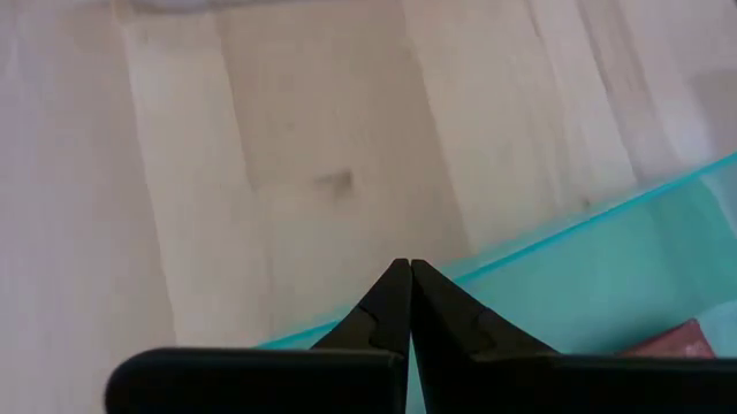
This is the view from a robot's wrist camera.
Question: Give me the range from the camera to pixel <639, 162>. (in inches) Tell me briefly.
Answer: I'd say 6.8 inches.

Question: What's the camera's distance to pixel <564, 320>, in inches? Tell me briefly.
Answer: Roughly 6.4 inches from the viewpoint.

Question: how far away is pixel <478, 175> from the camera in this shot
(in inches) Tell me briefly.
Answer: Approximately 6.6 inches.

Question: Distance from pixel <595, 242> to pixel <639, 162>, in inches? Tell me briefly.
Answer: 1.7 inches or so.

Question: Can you tell how far pixel <719, 62> is from the camera, in inches? Tell me briefly.
Answer: I'd say 7.1 inches.

